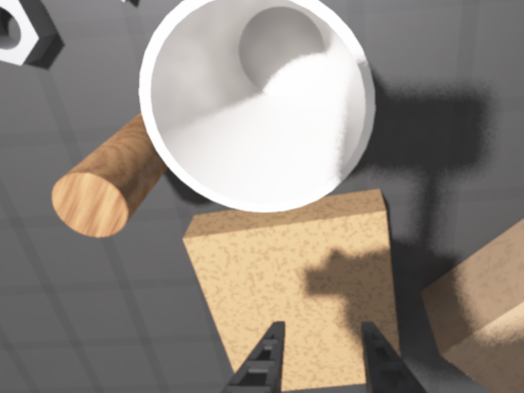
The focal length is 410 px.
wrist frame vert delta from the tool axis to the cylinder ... 1.3 inches up
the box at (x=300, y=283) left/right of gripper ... Left
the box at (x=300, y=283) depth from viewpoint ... 10.2 inches
